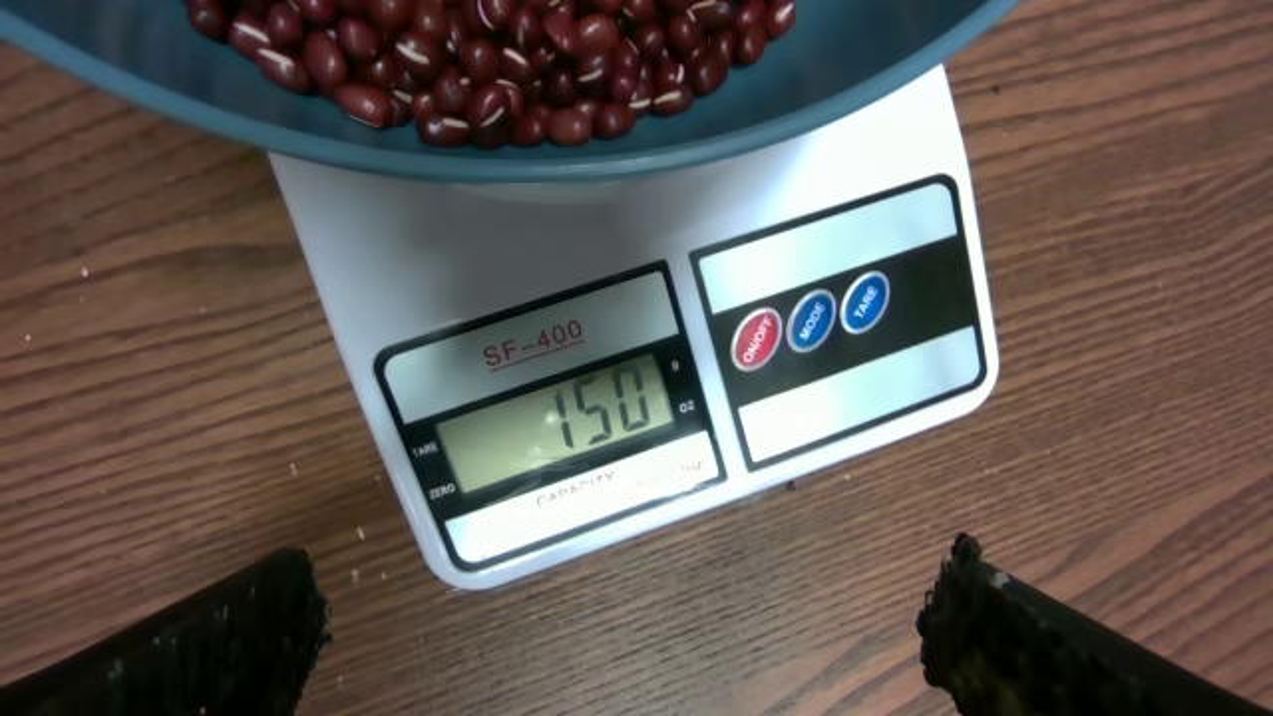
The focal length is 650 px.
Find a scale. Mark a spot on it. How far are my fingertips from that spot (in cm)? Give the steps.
Where the fingertips would meet: at (632, 588), depth ≈ 9.5 cm
Scale: at (633, 345), depth ≈ 14.8 cm
Ahead = object depth − fingertip depth = 14.8 − 9.5 = 5.3 cm
Right of the fingertips ≈ 0.0 cm
Down from the fingertips ≈ -3.7 cm
Distance = √(ahead² + right² + down²) = √(5.3² + 0.0² + (-3.7)²) = 6.5 cm
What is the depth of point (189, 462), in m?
0.154
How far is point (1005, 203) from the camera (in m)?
0.181
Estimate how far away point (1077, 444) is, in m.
0.189
